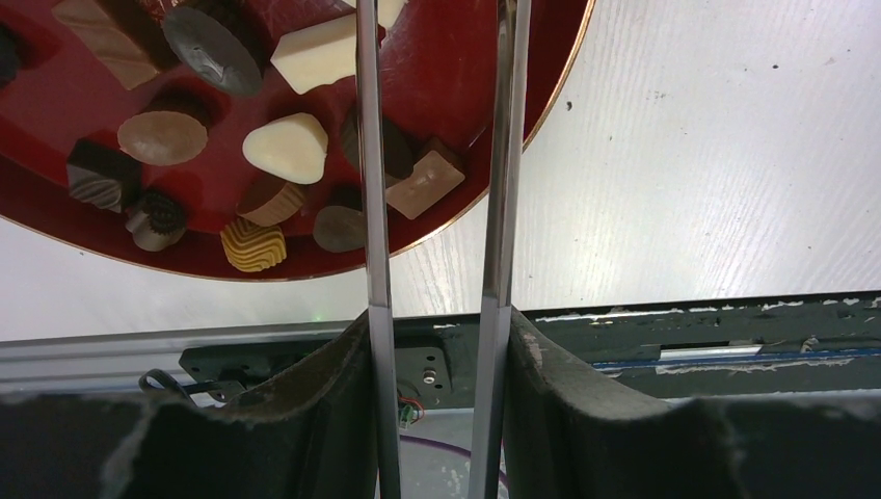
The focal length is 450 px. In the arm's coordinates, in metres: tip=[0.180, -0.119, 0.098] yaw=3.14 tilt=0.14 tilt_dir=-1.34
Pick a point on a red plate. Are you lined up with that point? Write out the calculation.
Red plate: at (65, 101)
Going straight down, the gripper lands at: (447, 183)
Gap right in the image ≈ -0.169 m
Gap up in the image ≈ 0.032 m
Image right, in the arm's axes = (cos(yaw), sin(yaw)) = (cos(3.14), sin(3.14)) = (-1.000, 0.002)
Image up, in the arm's axes = (-sin(yaw), cos(yaw)) = (-0.002, -1.000)
Move = gap right · image right + gap up · image up = -0.169 · (-1.000, 0.002) + 0.032 · (-0.002, -1.000) = (0.169, -0.032) m
Target = tip + move = (0.180, -0.119) + (0.169, -0.032) = (0.349, -0.151) m
Distance to move = √(0.169² + (-0.032)²) = 0.172 m
Lined up (within 0.02 m)? 0.172 ≥ 0.02, so no
